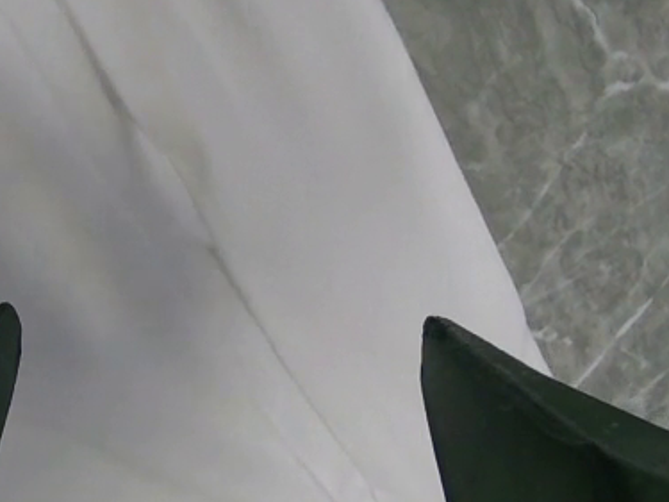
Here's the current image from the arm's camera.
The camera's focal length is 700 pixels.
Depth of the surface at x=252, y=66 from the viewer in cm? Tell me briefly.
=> Maybe 24.8 cm.
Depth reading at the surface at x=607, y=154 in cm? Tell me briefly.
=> It's 37.0 cm away.
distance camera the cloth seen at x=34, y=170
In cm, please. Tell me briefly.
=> About 21.7 cm.
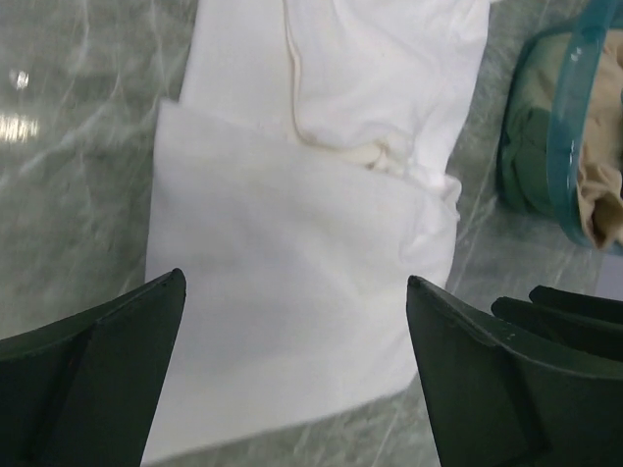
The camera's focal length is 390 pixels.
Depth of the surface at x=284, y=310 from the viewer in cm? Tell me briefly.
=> Maybe 27.9 cm.
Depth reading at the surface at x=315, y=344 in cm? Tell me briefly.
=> It's 30.1 cm away.
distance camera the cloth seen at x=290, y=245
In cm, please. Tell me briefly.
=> About 27.4 cm.
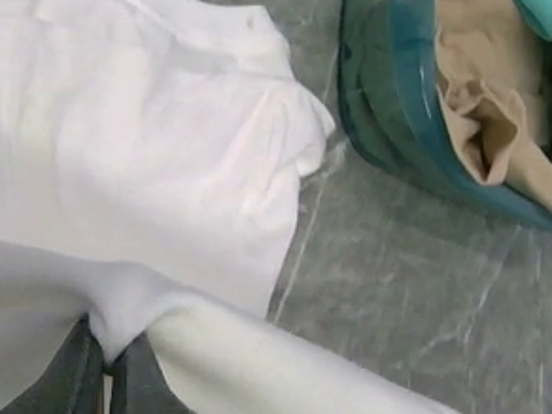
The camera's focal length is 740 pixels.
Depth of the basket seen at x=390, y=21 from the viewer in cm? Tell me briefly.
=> Maybe 46.5 cm.
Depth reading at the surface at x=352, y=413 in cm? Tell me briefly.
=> It's 18.7 cm away.
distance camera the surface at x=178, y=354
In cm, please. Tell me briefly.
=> About 15.2 cm.
